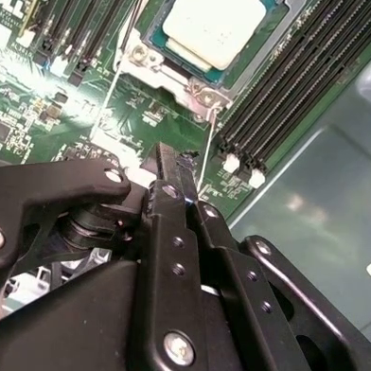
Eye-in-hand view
Which one's nearer, pixel (x=42, y=161) or the cpu at pixel (x=221, y=12)?
The cpu at pixel (x=221, y=12)
Which lies at a shorter distance from the camera: pixel (x=53, y=168) or pixel (x=312, y=29)?
Pixel (x=53, y=168)
Work out which of pixel (x=325, y=255) and pixel (x=44, y=252) is closer to the camera.
Pixel (x=44, y=252)
Which would the camera see as farther away: pixel (x=90, y=198) or pixel (x=195, y=72)?
Pixel (x=195, y=72)
How far is it from the cpu at pixel (x=221, y=12) over to pixel (x=312, y=29)? A rough figure will do. Say it as you would aloud.
Five centimetres
